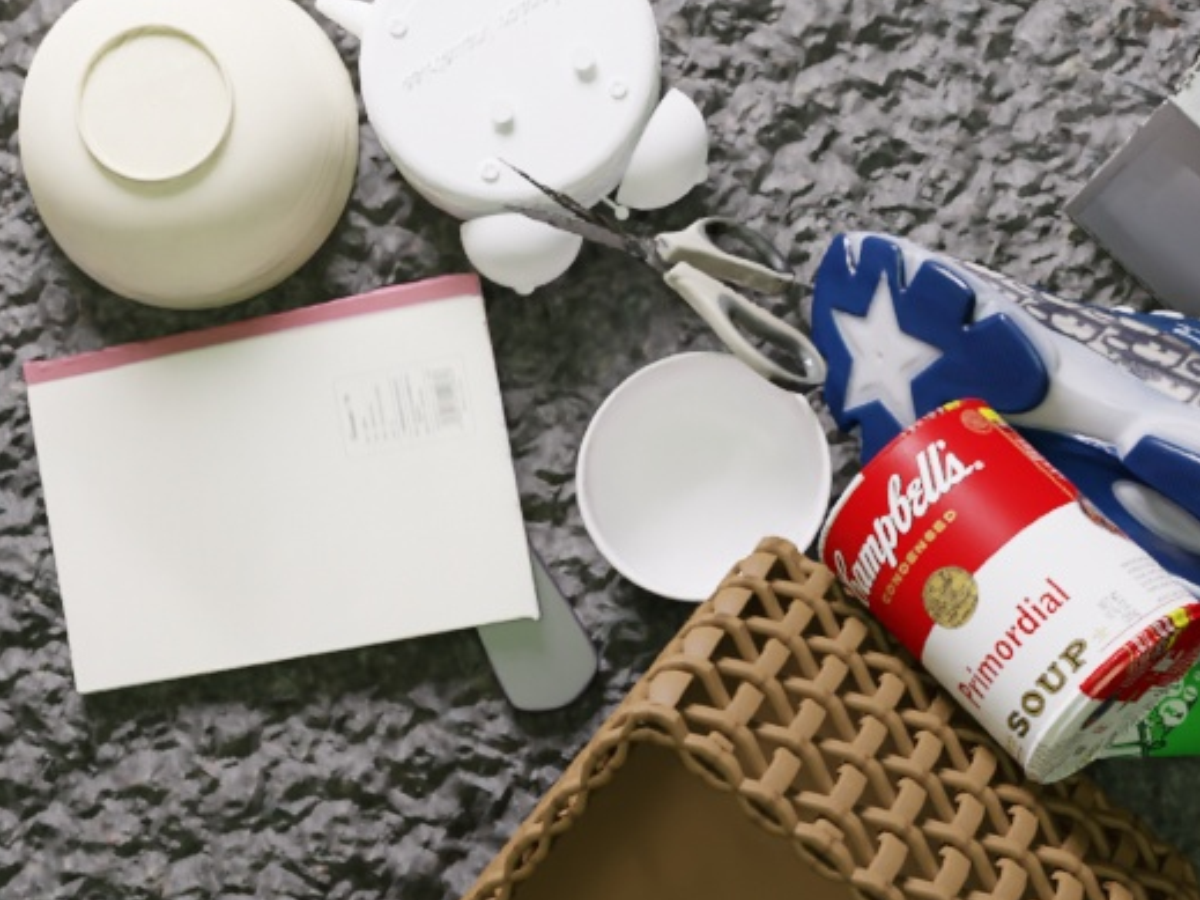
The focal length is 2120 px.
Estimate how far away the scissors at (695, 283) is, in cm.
85.6
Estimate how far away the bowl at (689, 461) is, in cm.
89.6
